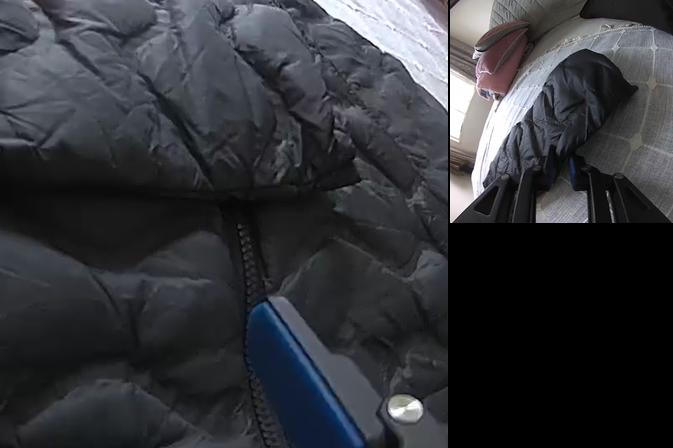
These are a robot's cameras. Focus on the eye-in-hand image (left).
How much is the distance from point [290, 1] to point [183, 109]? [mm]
Somewhere around 218 mm.
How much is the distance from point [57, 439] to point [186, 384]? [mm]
Somewhere around 47 mm.
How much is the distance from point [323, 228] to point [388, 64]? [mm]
Somewhere around 245 mm.
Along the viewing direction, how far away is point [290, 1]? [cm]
The camera is 36.2 cm from point [290, 1].
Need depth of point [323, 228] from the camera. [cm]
22.8 cm from the camera.
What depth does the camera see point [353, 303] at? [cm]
Approximately 21.3 cm.
